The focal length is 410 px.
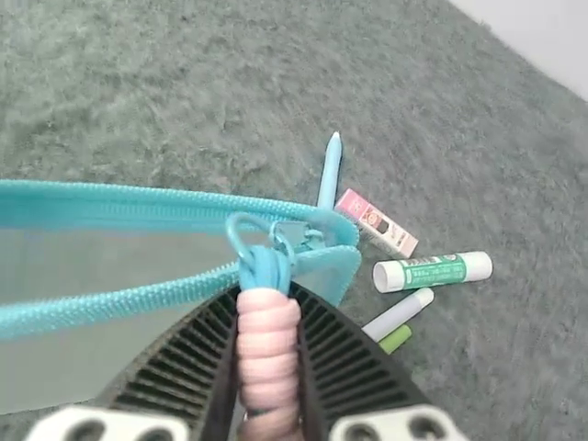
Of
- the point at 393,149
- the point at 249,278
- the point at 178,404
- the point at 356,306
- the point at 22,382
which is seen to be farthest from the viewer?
the point at 393,149

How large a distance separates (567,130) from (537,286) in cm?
16.4

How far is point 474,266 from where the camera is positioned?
0.904 feet

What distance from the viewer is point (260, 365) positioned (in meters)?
0.106

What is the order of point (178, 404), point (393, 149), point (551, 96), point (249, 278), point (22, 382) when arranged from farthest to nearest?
point (551, 96) → point (393, 149) → point (22, 382) → point (249, 278) → point (178, 404)

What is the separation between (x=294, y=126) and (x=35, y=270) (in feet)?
0.607

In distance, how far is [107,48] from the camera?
0.936 ft

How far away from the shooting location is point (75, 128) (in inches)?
10.16

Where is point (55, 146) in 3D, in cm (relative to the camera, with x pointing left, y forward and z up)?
(14.8, 25.1, 4.5)

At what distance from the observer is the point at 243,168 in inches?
10.92

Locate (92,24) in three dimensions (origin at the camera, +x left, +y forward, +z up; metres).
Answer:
(0.146, 0.290, 0.137)

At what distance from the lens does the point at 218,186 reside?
10.58 inches

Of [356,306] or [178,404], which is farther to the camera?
[356,306]

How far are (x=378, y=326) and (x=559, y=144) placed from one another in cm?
25.0

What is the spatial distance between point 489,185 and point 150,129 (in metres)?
0.255

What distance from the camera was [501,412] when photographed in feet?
0.848

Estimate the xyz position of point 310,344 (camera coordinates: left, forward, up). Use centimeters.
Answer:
(-0.2, 10.6, -3.2)

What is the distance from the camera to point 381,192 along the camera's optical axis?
0.299m

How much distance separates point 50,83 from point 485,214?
0.315 m

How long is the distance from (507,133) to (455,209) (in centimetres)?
10.0

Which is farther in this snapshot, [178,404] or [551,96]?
[551,96]

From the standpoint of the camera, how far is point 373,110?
32.7 cm

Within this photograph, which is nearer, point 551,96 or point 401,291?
point 401,291
